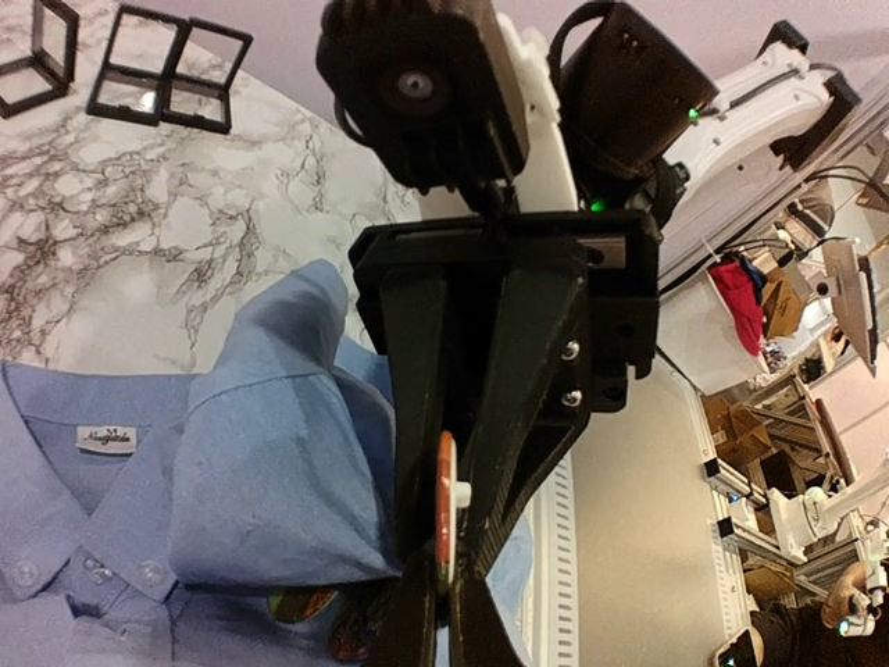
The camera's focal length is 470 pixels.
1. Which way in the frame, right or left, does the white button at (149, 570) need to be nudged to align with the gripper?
right
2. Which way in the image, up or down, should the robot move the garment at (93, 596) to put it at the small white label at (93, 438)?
up
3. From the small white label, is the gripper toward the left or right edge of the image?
right
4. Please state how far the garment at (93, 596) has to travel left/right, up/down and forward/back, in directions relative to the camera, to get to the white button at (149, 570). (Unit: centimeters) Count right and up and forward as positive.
[1.8, 0.7, 2.2]
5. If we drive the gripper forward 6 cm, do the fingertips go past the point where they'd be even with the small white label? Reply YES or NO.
NO
